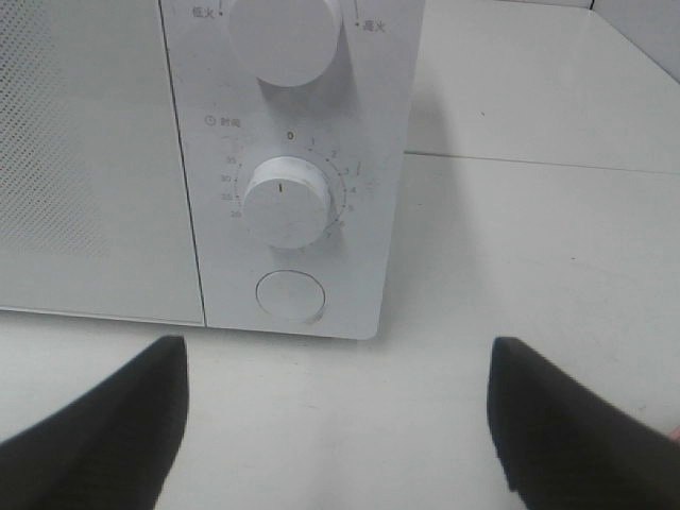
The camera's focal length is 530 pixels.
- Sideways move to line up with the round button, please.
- left by 2.2 centimeters
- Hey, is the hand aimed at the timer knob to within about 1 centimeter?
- no
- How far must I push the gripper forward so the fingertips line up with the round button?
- 14.3 centimeters
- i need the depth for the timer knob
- 21.7 centimeters
